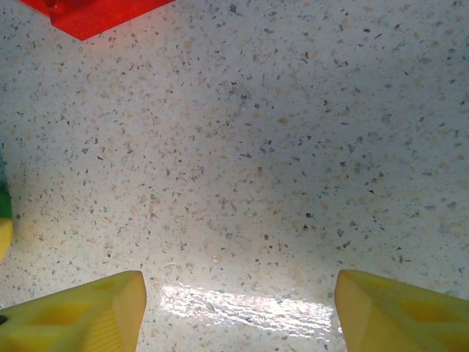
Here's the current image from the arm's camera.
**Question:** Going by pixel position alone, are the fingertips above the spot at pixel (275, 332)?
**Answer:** Yes.

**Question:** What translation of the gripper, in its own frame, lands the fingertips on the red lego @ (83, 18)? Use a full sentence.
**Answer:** The TCP reaches the red lego @ (83, 18) after a tool-frame translation of 79 mm left, 81 mm up and 97 mm forward.

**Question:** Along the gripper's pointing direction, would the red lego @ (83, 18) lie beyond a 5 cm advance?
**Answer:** Yes.

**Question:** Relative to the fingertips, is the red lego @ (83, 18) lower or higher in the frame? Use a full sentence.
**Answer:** In the frame, the red lego @ (83, 18) appears higher than the fingertips.

